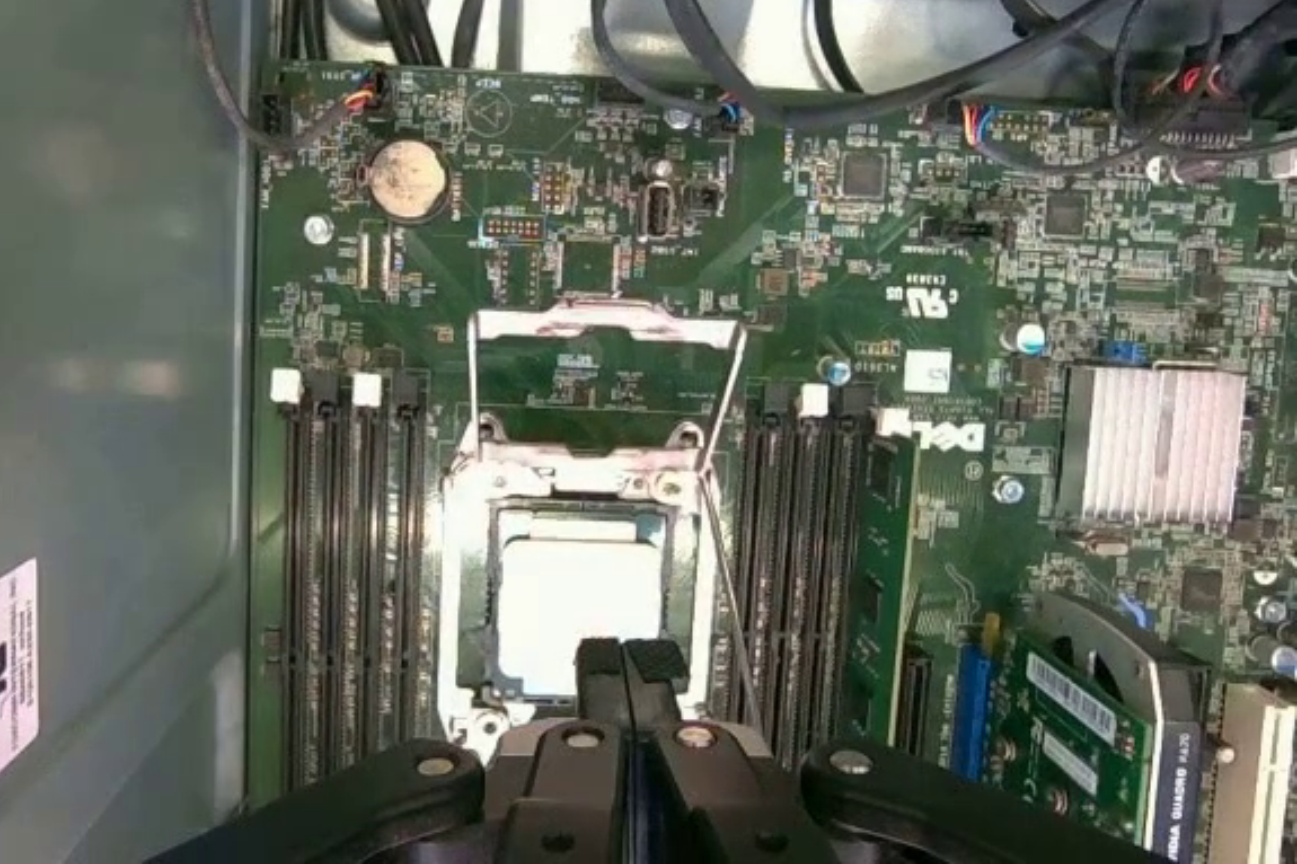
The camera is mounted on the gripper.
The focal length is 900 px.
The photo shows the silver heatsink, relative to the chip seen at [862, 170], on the right.
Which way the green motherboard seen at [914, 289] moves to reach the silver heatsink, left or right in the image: right.
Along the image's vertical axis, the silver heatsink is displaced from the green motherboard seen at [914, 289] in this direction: down.
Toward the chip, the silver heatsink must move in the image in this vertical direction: up.
